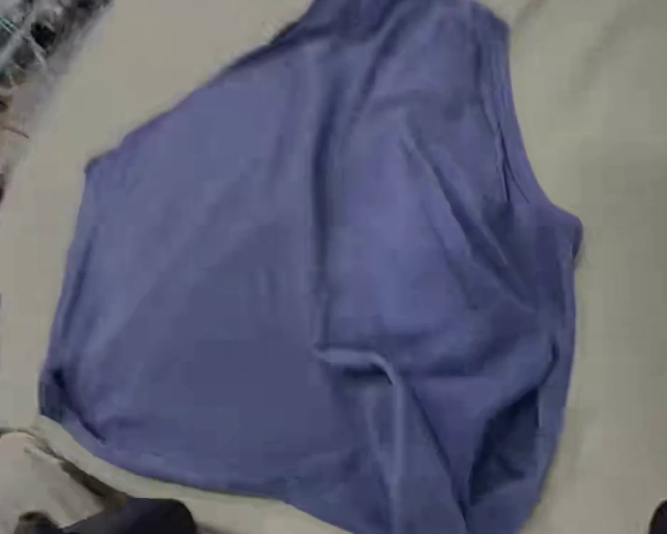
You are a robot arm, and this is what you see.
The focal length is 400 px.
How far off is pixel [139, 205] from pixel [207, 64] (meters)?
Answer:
About 0.208 m
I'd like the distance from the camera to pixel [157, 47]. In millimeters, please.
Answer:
About 642 mm
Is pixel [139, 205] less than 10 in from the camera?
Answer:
No
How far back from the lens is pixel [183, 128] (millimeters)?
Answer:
About 453 mm
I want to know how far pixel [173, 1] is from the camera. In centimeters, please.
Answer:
About 74.9 cm
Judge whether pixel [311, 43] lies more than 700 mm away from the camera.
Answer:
No
